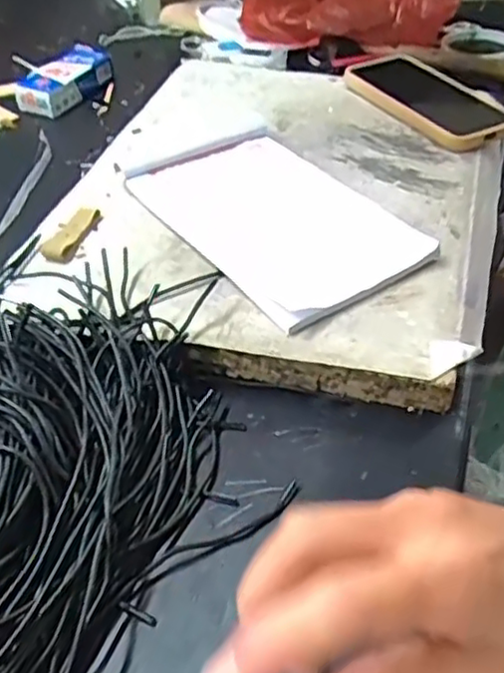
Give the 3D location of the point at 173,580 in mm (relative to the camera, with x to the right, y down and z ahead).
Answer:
(-37, 117, 317)

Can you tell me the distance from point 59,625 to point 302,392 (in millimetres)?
187

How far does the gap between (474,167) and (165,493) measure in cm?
37.3

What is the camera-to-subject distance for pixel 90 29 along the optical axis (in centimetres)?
88.3

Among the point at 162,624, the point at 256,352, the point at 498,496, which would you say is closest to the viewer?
the point at 162,624

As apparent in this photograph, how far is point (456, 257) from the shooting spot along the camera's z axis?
0.46 m

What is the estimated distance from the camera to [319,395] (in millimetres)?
398

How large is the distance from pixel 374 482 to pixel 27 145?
47.7cm

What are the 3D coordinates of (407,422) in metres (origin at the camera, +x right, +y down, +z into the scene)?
(0.092, 0.050, 0.387)

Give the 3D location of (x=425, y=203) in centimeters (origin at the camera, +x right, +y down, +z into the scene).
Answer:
(13.2, -9.9, 51.1)

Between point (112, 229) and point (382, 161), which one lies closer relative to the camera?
point (112, 229)

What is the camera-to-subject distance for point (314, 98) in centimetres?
64.5

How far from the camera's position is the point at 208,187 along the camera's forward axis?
57.2cm

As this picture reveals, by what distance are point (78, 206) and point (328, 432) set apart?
0.26 m

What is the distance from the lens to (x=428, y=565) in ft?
0.57

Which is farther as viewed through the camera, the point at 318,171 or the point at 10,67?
the point at 10,67

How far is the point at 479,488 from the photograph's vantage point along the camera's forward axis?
3.795ft

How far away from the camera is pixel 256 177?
568 mm

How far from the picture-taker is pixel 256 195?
22.52 inches

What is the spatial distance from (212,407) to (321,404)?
0.208 ft

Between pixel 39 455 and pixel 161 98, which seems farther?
pixel 161 98

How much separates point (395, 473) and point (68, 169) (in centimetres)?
41.0

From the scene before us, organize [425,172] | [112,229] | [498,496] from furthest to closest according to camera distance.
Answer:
1. [498,496]
2. [425,172]
3. [112,229]
